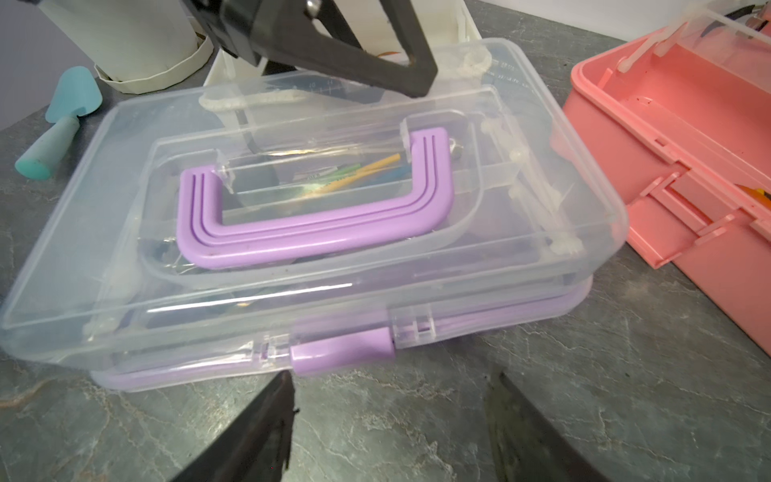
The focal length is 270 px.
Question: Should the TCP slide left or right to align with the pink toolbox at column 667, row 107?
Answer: right

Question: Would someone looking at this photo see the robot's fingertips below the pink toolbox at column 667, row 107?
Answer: yes

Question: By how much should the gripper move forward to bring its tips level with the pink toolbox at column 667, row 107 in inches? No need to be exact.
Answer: 11

